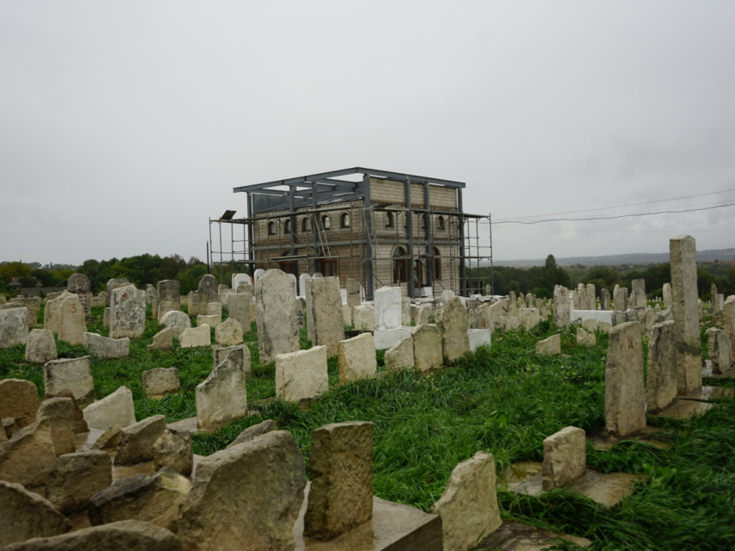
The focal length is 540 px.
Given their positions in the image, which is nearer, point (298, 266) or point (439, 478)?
point (439, 478)

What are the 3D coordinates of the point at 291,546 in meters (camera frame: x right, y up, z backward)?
(-0.36, -1.28, -2.53)

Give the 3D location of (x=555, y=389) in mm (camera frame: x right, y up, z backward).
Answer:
(2414, -1468, -6992)

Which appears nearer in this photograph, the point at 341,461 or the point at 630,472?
the point at 341,461

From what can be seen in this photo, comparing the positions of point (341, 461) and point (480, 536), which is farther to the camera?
point (480, 536)

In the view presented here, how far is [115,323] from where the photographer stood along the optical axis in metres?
13.6

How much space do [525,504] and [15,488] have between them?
325 centimetres

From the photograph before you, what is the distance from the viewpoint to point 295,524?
9.45ft

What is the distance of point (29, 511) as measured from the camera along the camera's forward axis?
2295 millimetres

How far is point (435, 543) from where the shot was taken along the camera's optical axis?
2967mm

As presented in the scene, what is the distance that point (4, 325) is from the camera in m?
12.0

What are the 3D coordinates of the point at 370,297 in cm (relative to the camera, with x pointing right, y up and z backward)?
(17, -114, -2804)

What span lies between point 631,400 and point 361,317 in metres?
10.4

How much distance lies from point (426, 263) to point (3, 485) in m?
30.1

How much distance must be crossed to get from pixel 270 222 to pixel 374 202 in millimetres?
7789

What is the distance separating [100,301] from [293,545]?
2416 centimetres

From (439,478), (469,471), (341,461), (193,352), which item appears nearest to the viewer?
(341,461)

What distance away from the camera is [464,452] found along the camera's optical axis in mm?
4838

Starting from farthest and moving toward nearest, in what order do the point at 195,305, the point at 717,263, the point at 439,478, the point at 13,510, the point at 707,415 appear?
1. the point at 717,263
2. the point at 195,305
3. the point at 707,415
4. the point at 439,478
5. the point at 13,510

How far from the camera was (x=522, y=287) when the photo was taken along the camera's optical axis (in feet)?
189

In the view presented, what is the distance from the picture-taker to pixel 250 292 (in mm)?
17975

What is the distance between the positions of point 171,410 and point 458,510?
4639mm

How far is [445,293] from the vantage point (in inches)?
1053
